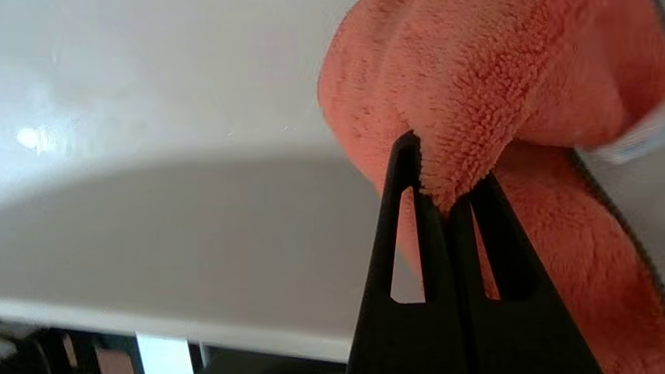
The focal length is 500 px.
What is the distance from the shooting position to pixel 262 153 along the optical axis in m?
0.289

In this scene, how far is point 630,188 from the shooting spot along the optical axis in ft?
0.664

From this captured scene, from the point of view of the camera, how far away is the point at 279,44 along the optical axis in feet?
0.902

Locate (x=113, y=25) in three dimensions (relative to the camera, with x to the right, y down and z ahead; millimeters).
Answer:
(-126, -95, 307)

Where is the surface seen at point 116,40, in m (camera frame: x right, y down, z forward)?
(-0.124, -0.086, 0.308)

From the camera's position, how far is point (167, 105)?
0.300m

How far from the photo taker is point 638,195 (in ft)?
0.661

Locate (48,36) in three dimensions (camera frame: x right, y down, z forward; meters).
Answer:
(-0.177, -0.096, 0.339)

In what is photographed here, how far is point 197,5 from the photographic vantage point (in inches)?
11.11

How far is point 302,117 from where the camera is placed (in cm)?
29.0

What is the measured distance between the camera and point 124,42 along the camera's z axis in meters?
0.305

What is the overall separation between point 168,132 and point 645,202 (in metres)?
0.253

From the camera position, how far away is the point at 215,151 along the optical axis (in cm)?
29.3
